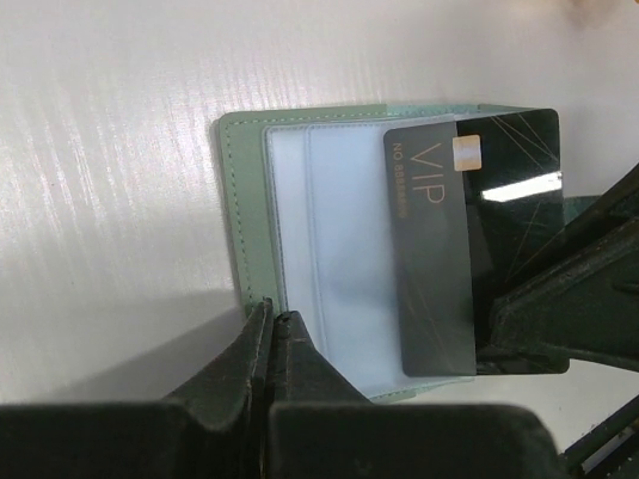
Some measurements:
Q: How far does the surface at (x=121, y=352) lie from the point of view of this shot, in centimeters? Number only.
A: 12.8
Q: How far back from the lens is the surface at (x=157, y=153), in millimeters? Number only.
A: 135
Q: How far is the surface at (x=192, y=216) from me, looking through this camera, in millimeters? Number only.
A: 140
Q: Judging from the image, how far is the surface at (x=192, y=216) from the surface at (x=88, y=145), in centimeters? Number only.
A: 3.4
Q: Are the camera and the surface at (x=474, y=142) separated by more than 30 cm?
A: no
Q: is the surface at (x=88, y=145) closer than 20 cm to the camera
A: yes
